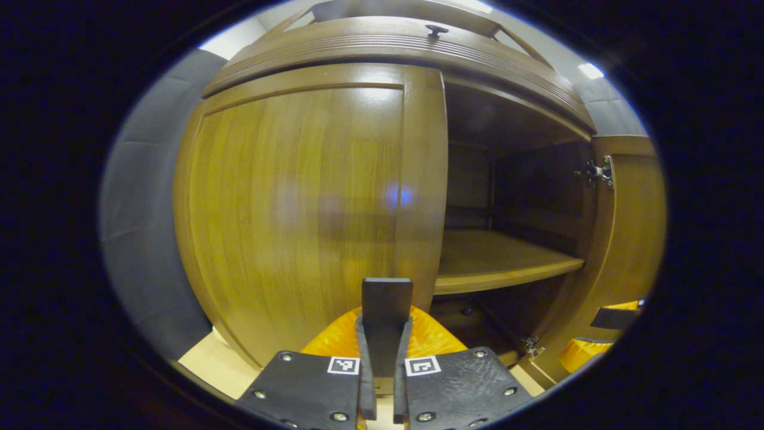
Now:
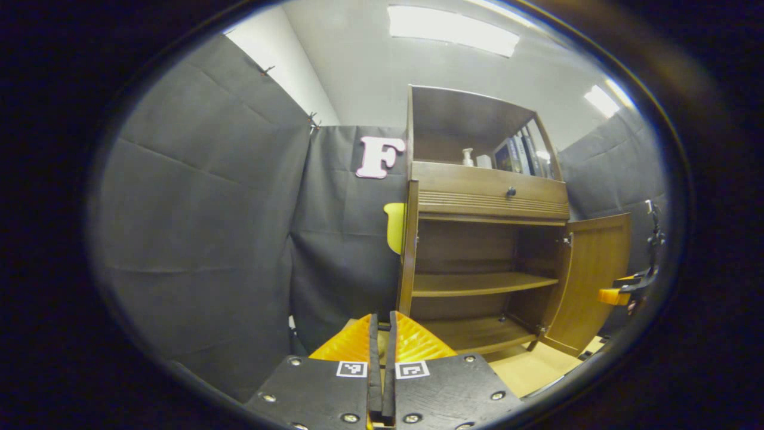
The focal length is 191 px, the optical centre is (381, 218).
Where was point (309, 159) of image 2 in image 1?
hidden
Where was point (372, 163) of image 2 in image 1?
hidden
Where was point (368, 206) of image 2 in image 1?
hidden
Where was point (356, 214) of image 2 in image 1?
hidden
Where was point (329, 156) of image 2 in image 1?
hidden
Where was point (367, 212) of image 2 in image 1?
hidden
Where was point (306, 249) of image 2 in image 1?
hidden
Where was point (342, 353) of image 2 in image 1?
on the gripper
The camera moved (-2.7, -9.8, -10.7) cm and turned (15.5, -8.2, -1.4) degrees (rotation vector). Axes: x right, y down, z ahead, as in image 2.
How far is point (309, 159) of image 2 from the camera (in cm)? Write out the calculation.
In image 1: hidden, so can't triangulate
Depth ≈ 116.2 cm
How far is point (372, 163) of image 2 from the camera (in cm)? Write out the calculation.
In image 1: hidden, so can't triangulate
Depth ≈ 115.7 cm
